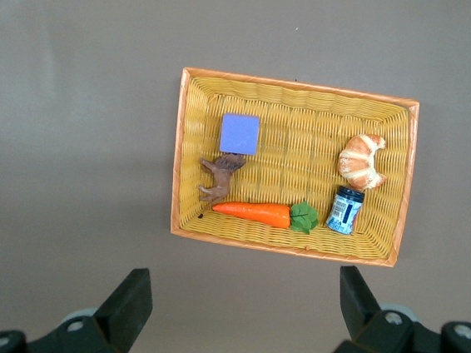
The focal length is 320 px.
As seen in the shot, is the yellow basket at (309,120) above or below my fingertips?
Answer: Above
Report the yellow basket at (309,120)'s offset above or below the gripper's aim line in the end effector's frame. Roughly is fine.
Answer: Up 0.07 meters
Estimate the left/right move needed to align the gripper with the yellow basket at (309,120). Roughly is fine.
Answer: Right 0.09 meters
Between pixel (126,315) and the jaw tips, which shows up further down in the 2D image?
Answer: Pixel (126,315)
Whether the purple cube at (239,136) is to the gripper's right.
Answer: No
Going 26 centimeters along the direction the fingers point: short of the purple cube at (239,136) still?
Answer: Yes
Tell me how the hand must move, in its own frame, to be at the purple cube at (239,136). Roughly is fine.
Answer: Left 0.03 meters, then up 0.05 meters, then forward 0.37 meters
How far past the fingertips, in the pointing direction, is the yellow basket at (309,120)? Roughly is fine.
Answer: 0.43 meters
